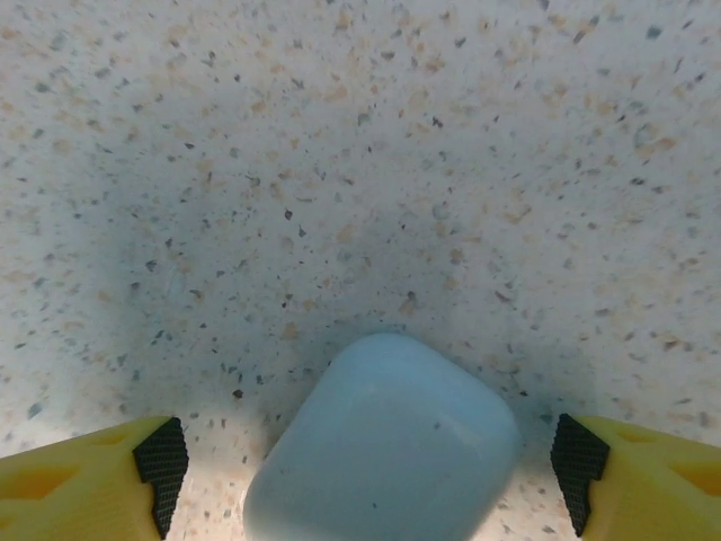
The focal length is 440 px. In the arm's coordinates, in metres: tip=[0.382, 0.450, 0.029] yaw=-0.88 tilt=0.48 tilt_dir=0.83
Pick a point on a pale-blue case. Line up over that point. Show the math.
Pale-blue case: pixel (383, 434)
Spot straight below the gripper: (368, 438)
Gap right in the image: about 0.003 m
Gap up in the image: about 0.003 m
Image right, in the arm's axes = (cos(yaw), sin(yaw)) = (cos(-0.88), sin(-0.88)) = (0.637, -0.771)
Image up, in the arm's axes = (-sin(yaw), cos(yaw)) = (0.771, 0.637)
Move = gap right * image right + gap up * image up = 0.003 * (0.637, -0.771) + 0.003 * (0.771, 0.637) = (0.004, 0.000) m
Target = tip + move = (0.382, 0.450) + (0.004, 0.000) = (0.386, 0.450) m
Length of the move = sqrt(0.004^2 + 0.000^2) = 0.004 m
Lined up before moving (within 0.02 m)? 0.004 < 0.02, so yes
